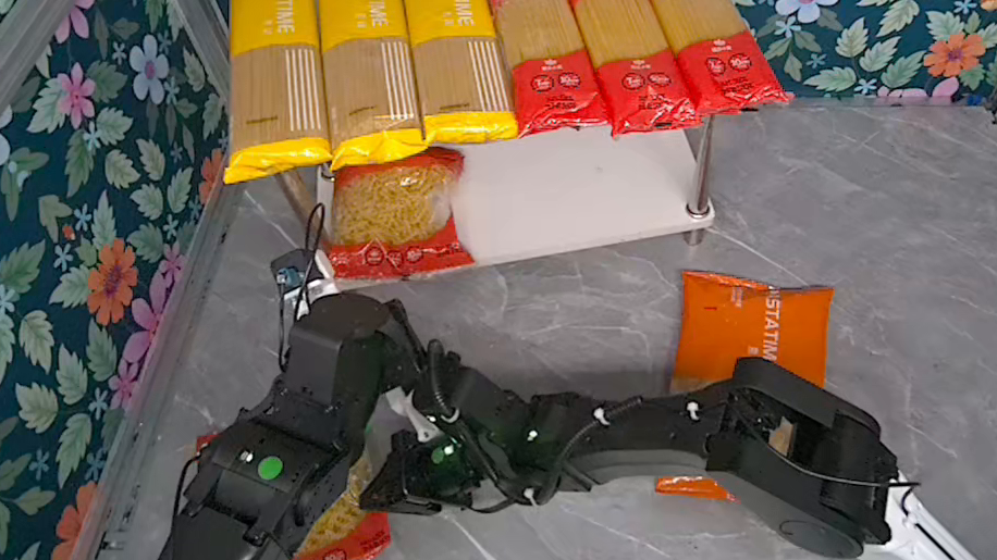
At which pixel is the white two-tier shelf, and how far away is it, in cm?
(522, 199), 102.4 cm
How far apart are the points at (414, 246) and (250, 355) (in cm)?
24.8
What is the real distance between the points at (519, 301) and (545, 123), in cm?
37.1
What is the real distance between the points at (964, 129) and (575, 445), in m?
0.856
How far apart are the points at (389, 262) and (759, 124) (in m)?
0.593
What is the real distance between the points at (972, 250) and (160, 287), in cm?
108.7
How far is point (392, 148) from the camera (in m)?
0.707
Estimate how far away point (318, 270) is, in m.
0.685
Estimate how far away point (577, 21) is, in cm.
79.4
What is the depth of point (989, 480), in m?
0.874
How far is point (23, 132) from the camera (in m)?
0.810
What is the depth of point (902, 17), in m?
1.147
